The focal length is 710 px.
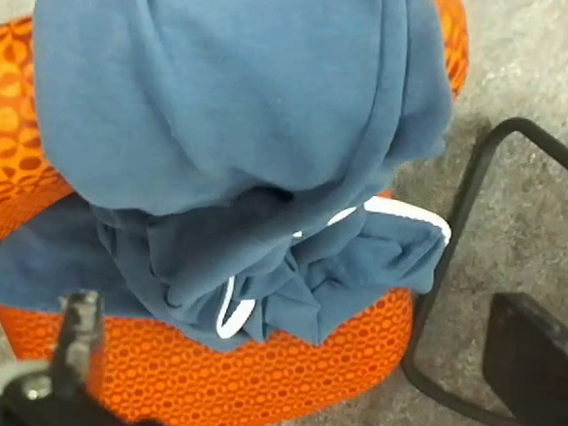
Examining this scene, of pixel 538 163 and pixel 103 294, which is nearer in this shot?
pixel 103 294

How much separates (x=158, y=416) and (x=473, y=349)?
81.1 centimetres

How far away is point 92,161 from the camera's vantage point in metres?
0.327

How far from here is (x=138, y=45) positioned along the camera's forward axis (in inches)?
11.74

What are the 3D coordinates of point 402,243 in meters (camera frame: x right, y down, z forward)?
(0.123, 0.033, 0.799)

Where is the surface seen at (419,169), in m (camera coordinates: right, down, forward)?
(0.246, -0.081, 1.395)

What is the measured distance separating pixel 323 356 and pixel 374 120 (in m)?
0.591

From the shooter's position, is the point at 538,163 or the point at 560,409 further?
the point at 538,163

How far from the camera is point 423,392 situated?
59.47 inches

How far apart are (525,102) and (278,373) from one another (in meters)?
0.754

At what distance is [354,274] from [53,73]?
0.553 metres

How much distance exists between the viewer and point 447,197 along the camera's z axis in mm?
1423

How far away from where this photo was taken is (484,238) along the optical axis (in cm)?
145.8

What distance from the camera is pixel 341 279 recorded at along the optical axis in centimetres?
82.0

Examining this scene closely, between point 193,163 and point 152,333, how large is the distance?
59.0 cm

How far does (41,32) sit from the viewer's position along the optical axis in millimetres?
309

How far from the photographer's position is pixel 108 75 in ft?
1.000

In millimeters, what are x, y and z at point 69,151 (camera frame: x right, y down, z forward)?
(-100, -29, 323)

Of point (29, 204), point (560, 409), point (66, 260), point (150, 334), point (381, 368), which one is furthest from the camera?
point (381, 368)

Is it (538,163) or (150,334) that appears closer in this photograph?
(150,334)

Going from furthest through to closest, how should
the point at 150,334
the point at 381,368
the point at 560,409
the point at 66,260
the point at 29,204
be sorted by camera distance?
the point at 381,368 → the point at 150,334 → the point at 66,260 → the point at 29,204 → the point at 560,409

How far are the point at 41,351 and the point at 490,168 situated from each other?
0.913 meters

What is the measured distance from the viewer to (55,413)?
104 millimetres
